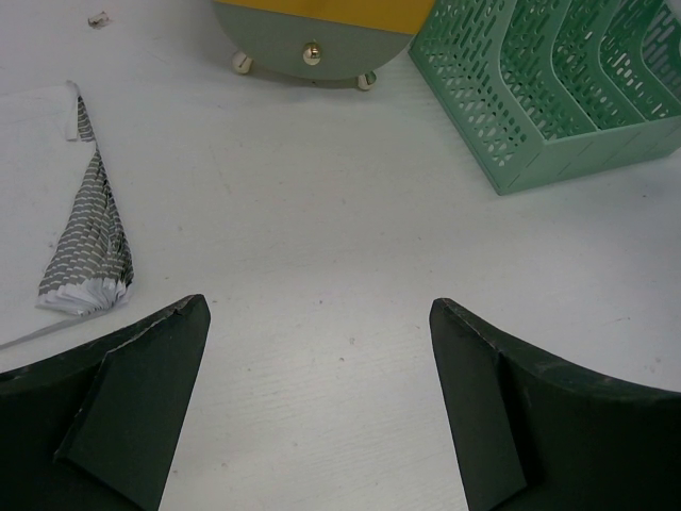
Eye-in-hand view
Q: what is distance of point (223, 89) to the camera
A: Approximately 48.4 cm
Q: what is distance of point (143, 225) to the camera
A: Approximately 38.5 cm
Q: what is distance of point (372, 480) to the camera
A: Approximately 32.6 cm
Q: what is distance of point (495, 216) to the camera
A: Approximately 47.9 cm
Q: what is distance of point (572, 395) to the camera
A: Approximately 6.2 cm
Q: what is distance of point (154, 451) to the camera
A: Approximately 10.8 cm
